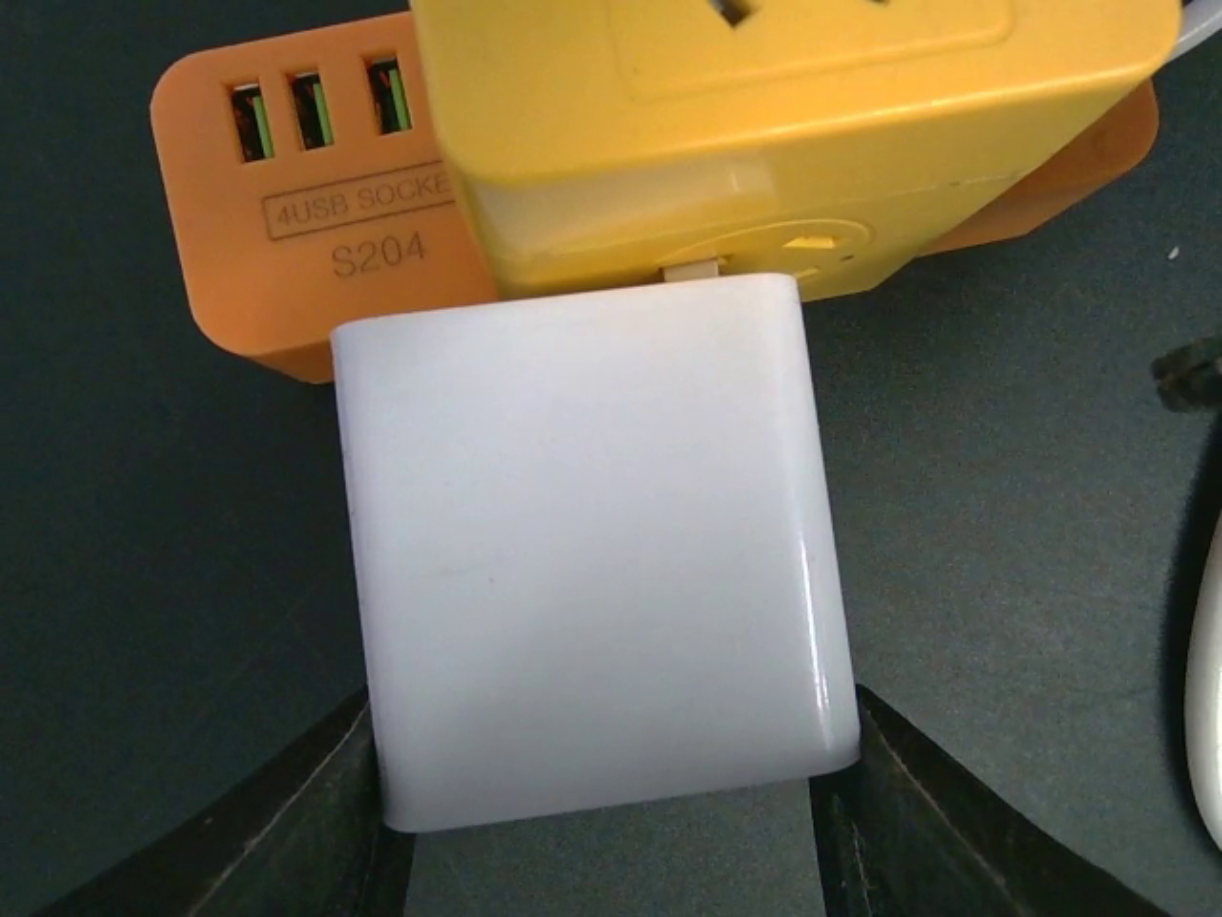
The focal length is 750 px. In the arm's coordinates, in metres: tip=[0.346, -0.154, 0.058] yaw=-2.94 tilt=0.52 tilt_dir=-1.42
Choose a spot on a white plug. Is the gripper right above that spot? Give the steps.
White plug: pixel (592, 554)
Going straight down, the gripper lands at: (617, 723)
Offset right in the image ≈ -0.004 m
Offset up in the image ≈ 0.022 m
Image right, in the arm's axes = (cos(yaw), sin(yaw)) = (cos(-2.94), sin(-2.94)) = (-0.980, -0.200)
Image up, in the arm's axes = (-sin(yaw), cos(yaw)) = (0.200, -0.980)
Move = offset right × image right + offset up × image up = -0.004 × (-0.980, -0.200) + 0.022 × (0.200, -0.980) = (0.008, -0.021) m
Target = tip + move = (0.346, -0.154) + (0.008, -0.021) = (0.354, -0.175) m
Length of the move = √(0.008² + (-0.021)²) = 0.022 m
Lined up (within 0.02 m)? 0.022 ≥ 0.02, so no
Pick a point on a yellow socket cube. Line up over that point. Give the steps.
Yellow socket cube: pixel (764, 134)
Going straight down, the gripper lands at: (617, 723)
Offset right in the image ≈ 0.009 m
Offset up in the image ≈ 0.054 m
Image right, in the arm's axes = (cos(yaw), sin(yaw)) = (cos(-2.94), sin(-2.94)) = (-0.980, -0.200)
Image up, in the arm's axes = (-sin(yaw), cos(yaw)) = (0.200, -0.980)
Move = offset right × image right + offset up × image up = 0.009 × (-0.980, -0.200) + 0.054 × (0.200, -0.980) = (0.002, -0.055) m
Target = tip + move = (0.346, -0.154) + (0.002, -0.055) = (0.348, -0.209) m
Length of the move = √(0.002² + (-0.055)²) = 0.055 m
Lined up before moving (within 0.02 m)? 0.055 ≥ 0.02, so no
